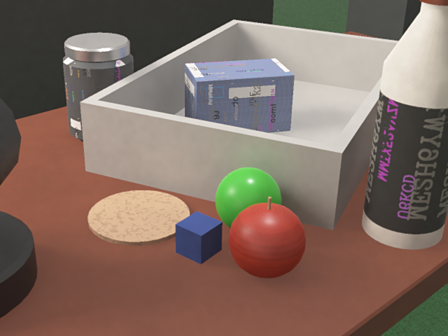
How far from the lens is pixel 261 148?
22.29 inches

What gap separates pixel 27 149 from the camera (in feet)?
2.313

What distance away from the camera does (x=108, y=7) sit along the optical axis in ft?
3.470

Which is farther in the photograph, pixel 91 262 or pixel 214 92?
pixel 214 92

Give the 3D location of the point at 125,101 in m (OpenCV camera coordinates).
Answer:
(-0.104, -0.070, 0.684)

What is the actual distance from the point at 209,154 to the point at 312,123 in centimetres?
23.0

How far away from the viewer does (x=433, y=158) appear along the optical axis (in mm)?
507

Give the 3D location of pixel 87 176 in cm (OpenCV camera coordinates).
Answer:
(-13.7, 0.8, 65.2)

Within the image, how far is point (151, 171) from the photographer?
62.7 cm

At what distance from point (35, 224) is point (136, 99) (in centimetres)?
19.8

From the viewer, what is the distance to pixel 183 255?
52.8cm

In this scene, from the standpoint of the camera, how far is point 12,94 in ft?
3.255

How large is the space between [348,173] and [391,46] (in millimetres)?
334

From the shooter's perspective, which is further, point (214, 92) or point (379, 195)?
point (214, 92)

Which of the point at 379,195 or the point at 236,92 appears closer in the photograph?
the point at 379,195

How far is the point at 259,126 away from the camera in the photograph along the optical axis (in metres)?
0.746

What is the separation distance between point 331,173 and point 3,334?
28.5cm

